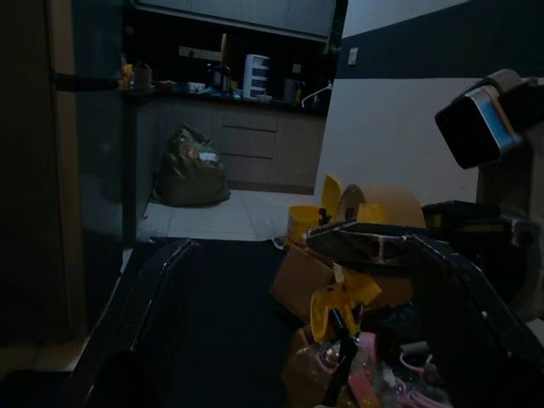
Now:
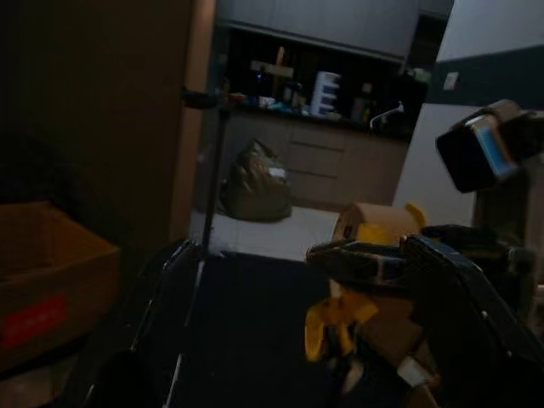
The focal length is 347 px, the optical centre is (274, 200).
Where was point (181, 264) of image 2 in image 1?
on the gripper
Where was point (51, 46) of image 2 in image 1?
out of view
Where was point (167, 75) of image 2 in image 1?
[38, 57]
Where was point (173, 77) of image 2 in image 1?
[45, 60]
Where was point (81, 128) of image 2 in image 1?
out of view
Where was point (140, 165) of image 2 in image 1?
[23, 151]
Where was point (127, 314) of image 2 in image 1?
on the gripper
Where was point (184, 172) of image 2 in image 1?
[72, 156]
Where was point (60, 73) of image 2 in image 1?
out of view
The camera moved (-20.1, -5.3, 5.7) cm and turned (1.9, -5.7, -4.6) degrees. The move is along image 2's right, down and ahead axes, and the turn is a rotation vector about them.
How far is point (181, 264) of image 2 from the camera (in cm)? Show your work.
Same point in image 1: it moves with the camera, so can't triangulate
Estimated depth ≈ 8.9 cm
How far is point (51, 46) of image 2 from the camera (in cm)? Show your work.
Same point in image 1: out of view, so can't triangulate
Estimated depth ≈ 84.5 cm
